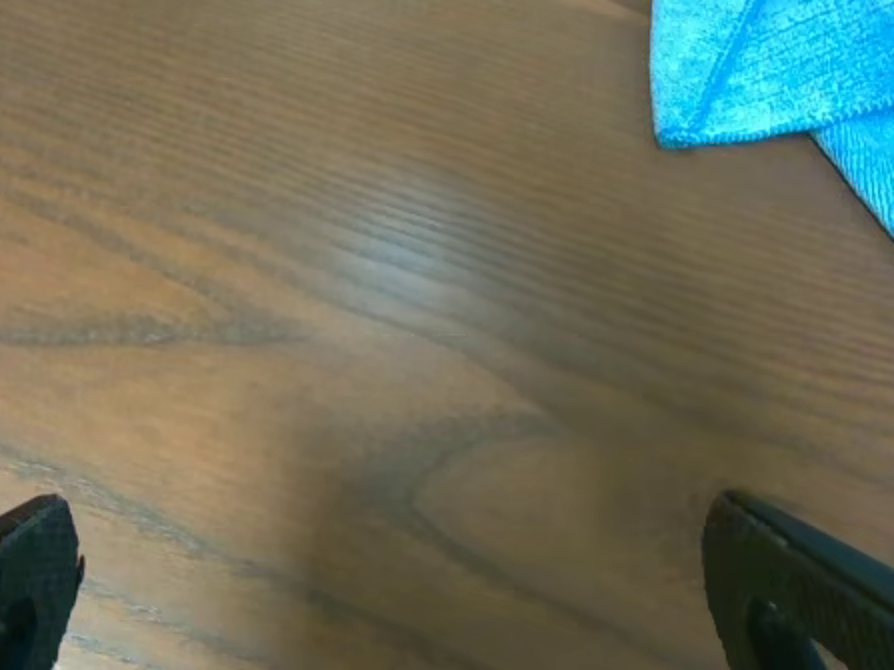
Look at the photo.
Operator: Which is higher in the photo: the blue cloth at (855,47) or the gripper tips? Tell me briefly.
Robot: The blue cloth at (855,47) is higher in the photo.
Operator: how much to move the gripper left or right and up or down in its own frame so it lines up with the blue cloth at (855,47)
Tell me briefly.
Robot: It's 7.1 inches to the right and 2.4 inches up.
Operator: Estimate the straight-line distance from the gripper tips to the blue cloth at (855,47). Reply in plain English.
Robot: Straight-line range from the fingertips to the blue cloth at (855,47): 10.6 inches.
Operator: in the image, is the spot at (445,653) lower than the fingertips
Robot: Yes.
